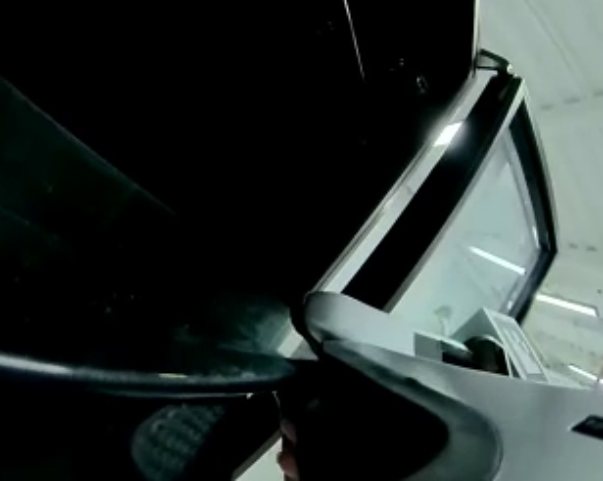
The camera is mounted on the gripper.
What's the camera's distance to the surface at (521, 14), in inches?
about 54.9 in

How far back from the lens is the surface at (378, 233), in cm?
about 29.8 cm

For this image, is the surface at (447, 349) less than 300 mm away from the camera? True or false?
true

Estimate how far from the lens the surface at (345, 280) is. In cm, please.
about 29.8 cm

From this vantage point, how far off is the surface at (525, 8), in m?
about 1.336 m

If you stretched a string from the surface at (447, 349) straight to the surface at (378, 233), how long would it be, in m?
about 0.157 m

